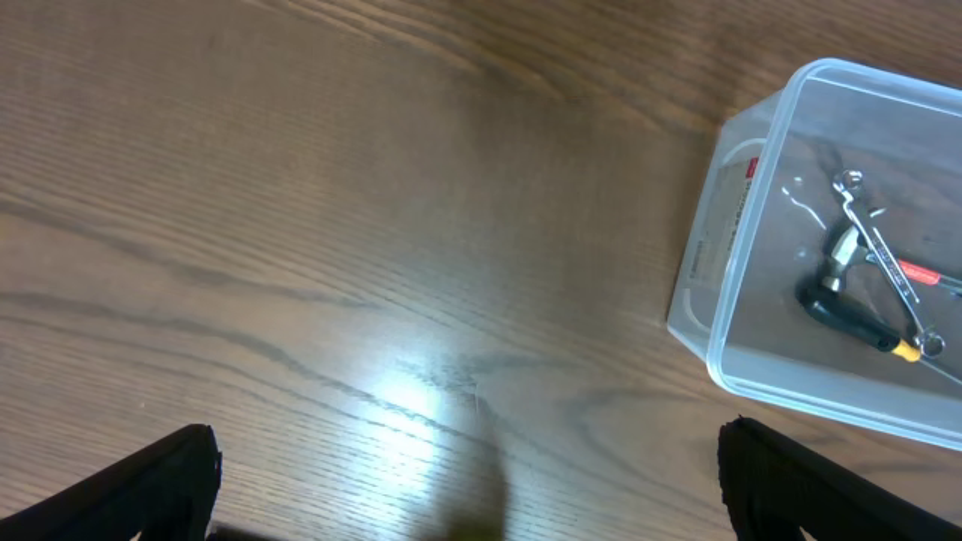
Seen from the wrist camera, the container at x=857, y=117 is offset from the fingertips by 23.6cm right.
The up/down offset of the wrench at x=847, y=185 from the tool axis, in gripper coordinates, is 2.7cm down.
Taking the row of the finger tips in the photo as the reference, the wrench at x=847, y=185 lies above it.
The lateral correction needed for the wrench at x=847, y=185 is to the right.
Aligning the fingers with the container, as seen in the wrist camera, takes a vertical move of 2.5cm up.
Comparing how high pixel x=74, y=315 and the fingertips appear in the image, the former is higher.
